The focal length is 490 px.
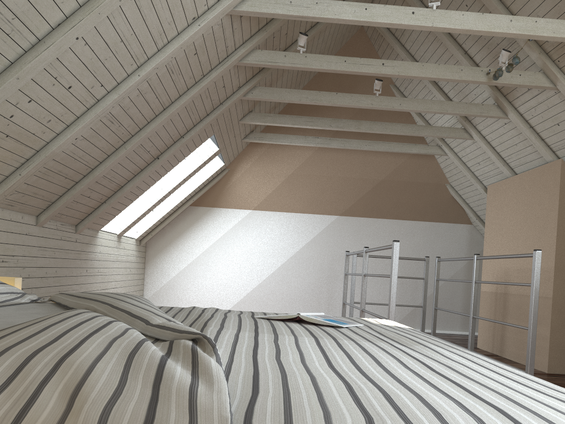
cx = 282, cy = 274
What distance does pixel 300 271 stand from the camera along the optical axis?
18.5ft

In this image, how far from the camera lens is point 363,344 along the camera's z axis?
1098mm

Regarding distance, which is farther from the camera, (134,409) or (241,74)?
(241,74)

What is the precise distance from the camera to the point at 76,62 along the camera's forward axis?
192 centimetres

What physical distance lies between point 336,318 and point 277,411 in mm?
996

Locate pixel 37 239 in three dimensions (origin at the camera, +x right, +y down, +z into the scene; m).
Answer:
(-1.46, -0.21, 2.89)

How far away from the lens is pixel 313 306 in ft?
18.5

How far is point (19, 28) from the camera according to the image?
5.14 feet

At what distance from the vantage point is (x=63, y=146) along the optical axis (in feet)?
7.57

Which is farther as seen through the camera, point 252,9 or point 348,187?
point 348,187

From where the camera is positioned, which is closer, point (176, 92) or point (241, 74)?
point (176, 92)

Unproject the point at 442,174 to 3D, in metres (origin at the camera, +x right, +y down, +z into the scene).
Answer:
(1.75, -1.11, 5.32)

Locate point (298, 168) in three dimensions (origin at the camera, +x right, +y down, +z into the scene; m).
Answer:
(0.17, -1.16, 5.29)

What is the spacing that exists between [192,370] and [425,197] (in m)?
5.24

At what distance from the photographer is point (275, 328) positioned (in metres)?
1.26

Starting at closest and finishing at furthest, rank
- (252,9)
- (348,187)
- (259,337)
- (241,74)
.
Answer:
(259,337)
(252,9)
(241,74)
(348,187)

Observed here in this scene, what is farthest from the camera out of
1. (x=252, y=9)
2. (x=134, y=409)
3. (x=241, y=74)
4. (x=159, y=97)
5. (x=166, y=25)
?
(x=241, y=74)

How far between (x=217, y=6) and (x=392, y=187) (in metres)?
3.49

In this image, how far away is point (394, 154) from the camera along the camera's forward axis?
5186 millimetres

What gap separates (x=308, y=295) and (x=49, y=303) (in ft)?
13.1

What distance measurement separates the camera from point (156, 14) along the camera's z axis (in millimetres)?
2035

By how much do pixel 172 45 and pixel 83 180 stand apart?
1019 mm

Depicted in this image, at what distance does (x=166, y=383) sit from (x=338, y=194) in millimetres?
5053
